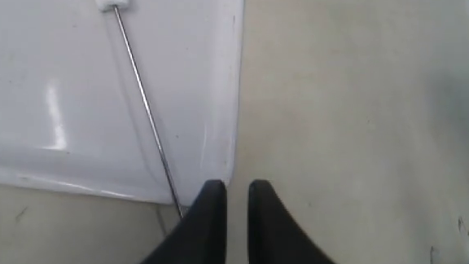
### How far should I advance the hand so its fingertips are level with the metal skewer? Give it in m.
0.101 meters

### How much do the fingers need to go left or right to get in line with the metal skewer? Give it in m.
left: 0.039 meters

